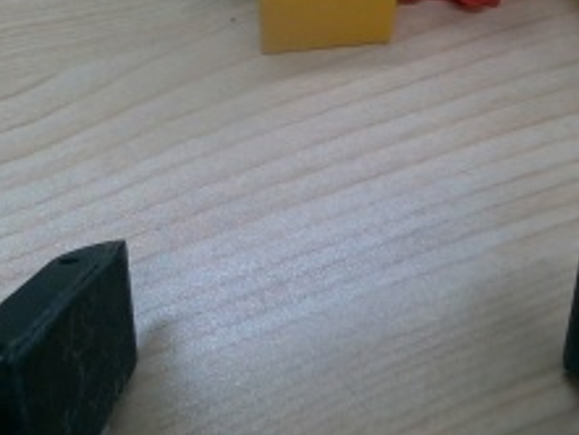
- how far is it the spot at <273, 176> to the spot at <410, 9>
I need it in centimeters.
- 6.2 centimeters
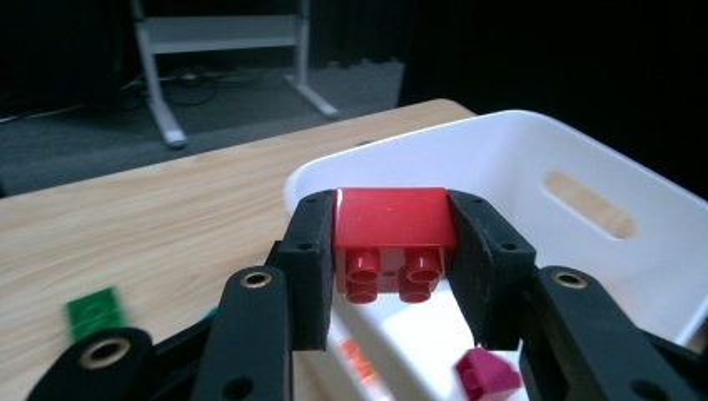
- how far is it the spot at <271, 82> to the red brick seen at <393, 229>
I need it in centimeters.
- 213.4 centimeters
